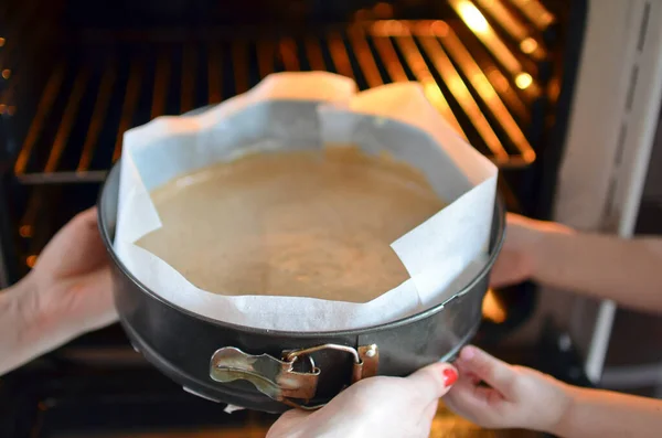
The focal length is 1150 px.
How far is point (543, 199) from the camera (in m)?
0.81
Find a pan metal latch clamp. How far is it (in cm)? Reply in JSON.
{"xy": [285, 371], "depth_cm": 57.2}
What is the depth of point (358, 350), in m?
0.58
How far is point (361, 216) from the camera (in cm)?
73.0
